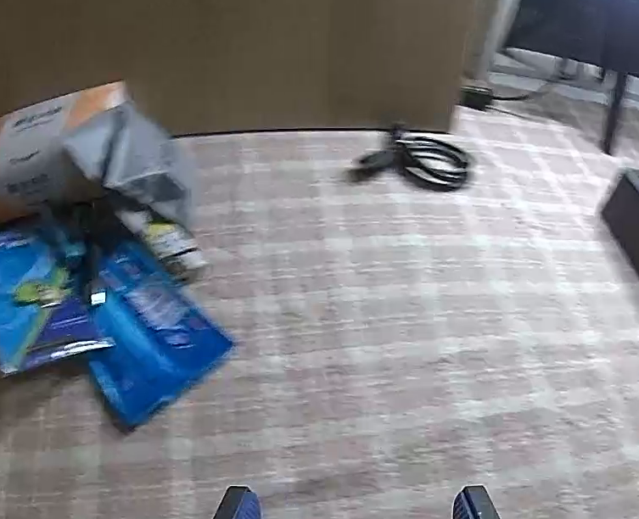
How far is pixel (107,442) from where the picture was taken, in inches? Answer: 8.2 inches
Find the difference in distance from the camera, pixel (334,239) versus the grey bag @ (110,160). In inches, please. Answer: 1.7 inches
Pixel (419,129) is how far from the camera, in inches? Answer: 15.7 inches
